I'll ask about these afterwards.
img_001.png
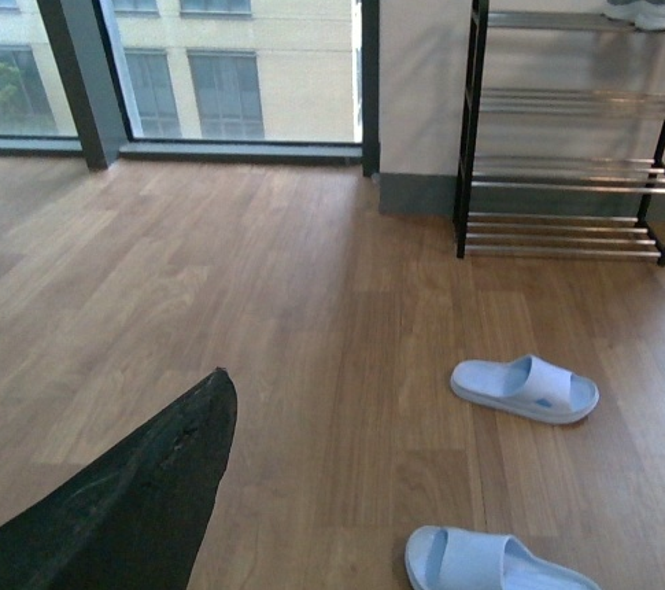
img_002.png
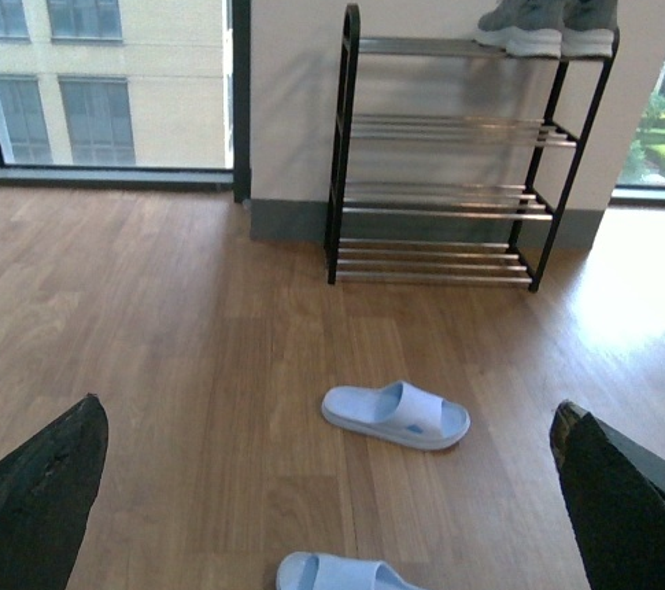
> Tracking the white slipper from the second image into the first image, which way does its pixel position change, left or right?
right
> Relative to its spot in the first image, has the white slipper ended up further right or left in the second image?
left
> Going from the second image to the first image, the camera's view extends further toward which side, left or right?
left
